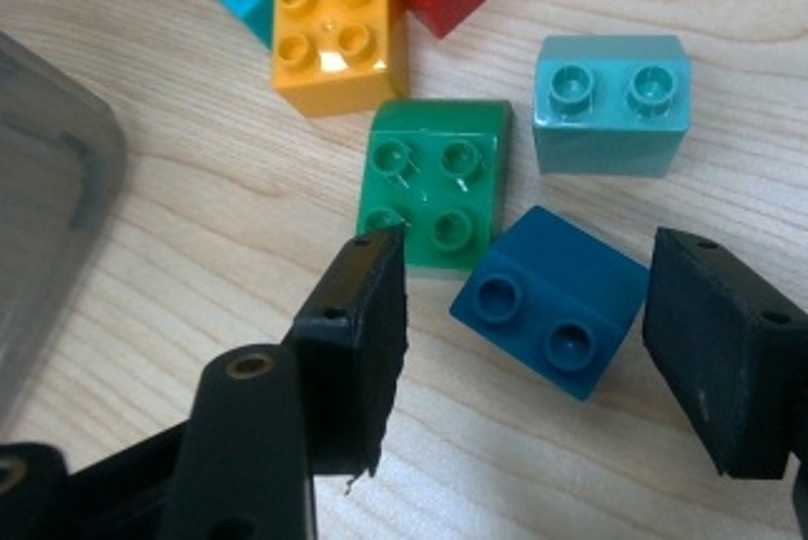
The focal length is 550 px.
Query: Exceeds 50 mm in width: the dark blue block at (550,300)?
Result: no
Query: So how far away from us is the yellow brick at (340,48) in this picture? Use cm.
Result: approximately 13.4 cm
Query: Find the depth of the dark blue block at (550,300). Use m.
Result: approximately 0.108 m
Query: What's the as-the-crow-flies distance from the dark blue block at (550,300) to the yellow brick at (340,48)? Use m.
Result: approximately 0.081 m
